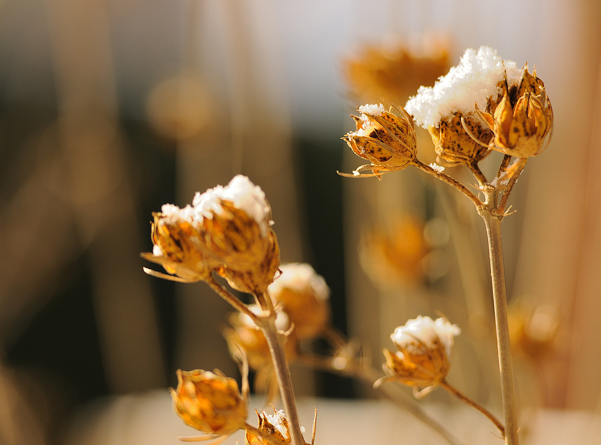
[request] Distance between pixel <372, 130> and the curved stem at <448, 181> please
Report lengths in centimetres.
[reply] Just about 2.5 cm.
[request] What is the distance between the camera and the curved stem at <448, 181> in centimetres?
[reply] About 14.8 cm.
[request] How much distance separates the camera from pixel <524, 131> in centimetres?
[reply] Around 14.3 cm.
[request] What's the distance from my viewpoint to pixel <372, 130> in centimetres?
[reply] 16.2 cm, roughly.
